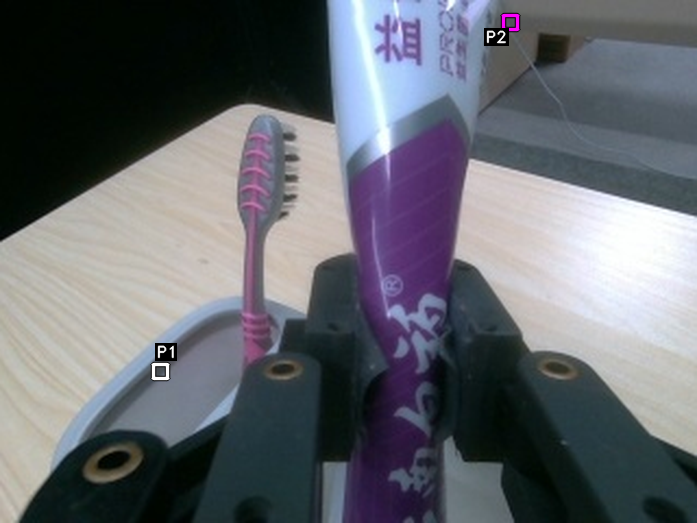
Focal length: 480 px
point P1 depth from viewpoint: 14.4 centimeters
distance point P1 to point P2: 160.7 centimeters
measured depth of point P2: 144.4 centimeters
